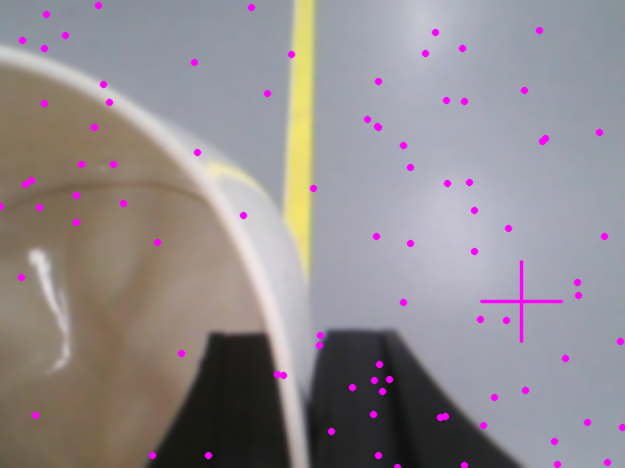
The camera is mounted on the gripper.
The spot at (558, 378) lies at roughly 45 inches from the camera.
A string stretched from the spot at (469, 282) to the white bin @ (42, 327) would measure 44 inches.
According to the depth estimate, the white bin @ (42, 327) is 9 inches from the camera.
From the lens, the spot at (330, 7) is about 73 inches away.
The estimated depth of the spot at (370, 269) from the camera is 51 inches.
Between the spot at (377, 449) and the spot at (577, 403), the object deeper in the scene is the spot at (577, 403).
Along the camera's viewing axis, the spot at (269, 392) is 4 inches out.
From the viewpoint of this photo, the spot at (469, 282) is 50 inches away.
